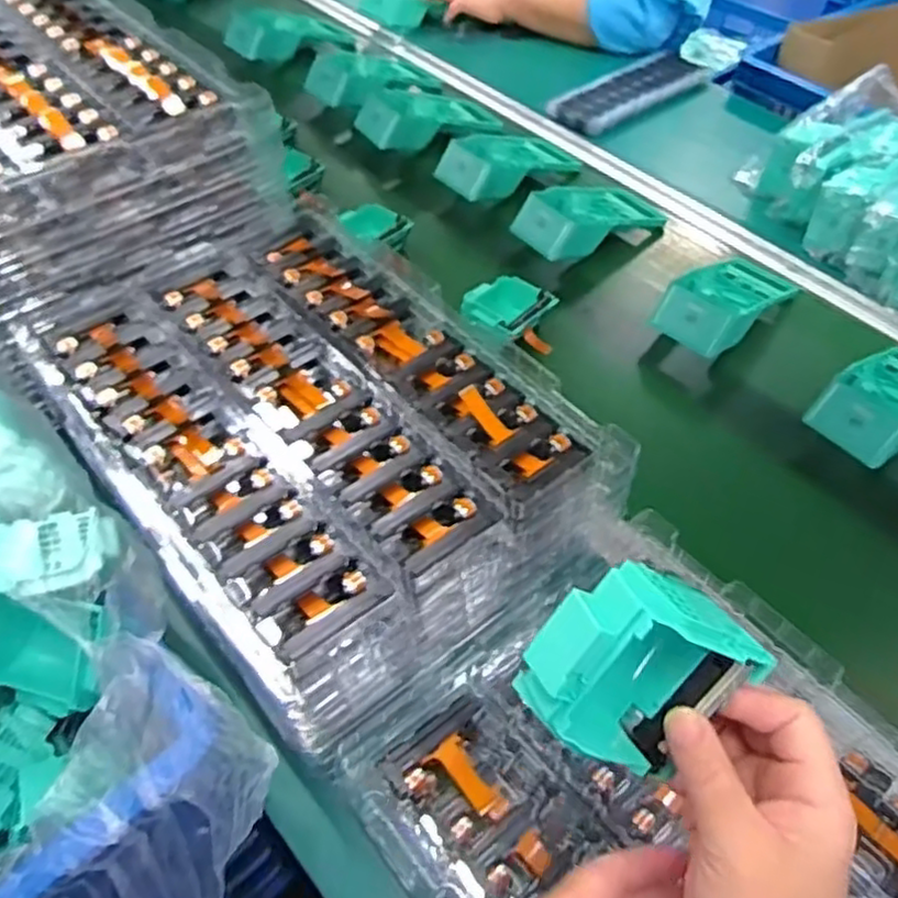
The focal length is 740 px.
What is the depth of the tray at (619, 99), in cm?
108.7
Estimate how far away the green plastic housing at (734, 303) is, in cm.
78.0
